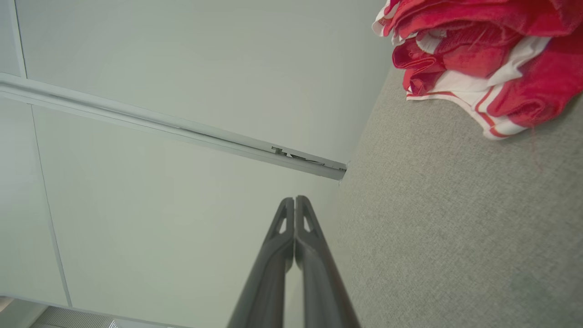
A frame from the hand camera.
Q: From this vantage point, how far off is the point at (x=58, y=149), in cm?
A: Somewhere near 71.8 centimetres.
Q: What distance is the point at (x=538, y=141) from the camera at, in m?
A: Roughly 0.128 metres.
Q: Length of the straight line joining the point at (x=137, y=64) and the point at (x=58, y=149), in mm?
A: ~416 millimetres
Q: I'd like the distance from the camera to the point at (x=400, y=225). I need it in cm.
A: 22.5 centimetres or so.
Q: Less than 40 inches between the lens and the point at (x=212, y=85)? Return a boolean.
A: true
